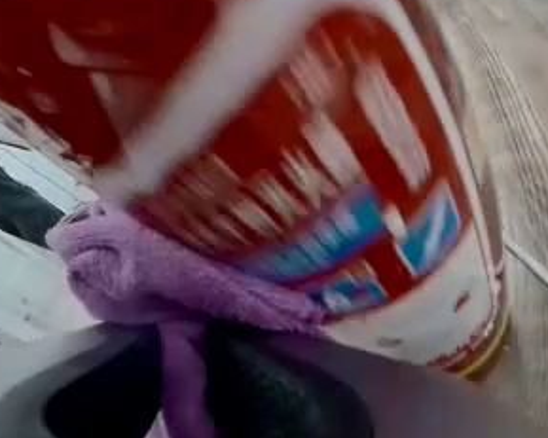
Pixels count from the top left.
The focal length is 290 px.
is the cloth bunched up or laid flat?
bunched

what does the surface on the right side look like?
greyish-brown wood grain

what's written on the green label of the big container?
the label is mostly red, not green

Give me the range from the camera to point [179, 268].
3.6 inches from the camera.

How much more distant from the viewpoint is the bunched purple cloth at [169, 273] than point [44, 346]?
1.1 inches.

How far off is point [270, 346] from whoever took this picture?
It's about 3.5 inches away.

